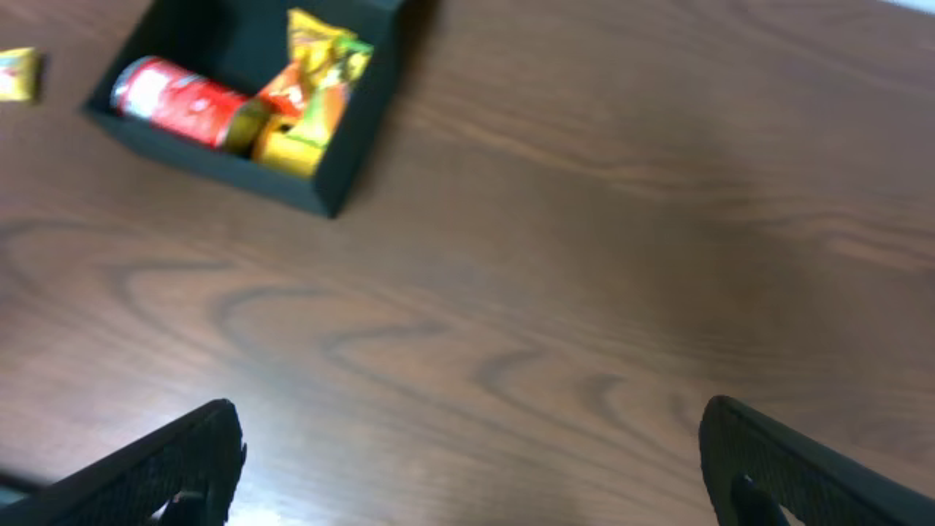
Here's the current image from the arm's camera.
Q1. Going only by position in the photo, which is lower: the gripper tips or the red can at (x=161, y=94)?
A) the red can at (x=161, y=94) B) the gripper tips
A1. B) the gripper tips

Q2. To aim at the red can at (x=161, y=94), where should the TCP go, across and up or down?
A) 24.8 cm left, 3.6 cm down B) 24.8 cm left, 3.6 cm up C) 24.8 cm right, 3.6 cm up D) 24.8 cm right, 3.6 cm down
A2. B) 24.8 cm left, 3.6 cm up

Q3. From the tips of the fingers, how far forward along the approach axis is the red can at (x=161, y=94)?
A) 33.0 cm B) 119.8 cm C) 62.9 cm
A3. A) 33.0 cm

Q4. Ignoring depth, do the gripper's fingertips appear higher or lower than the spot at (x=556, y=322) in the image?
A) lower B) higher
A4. A) lower

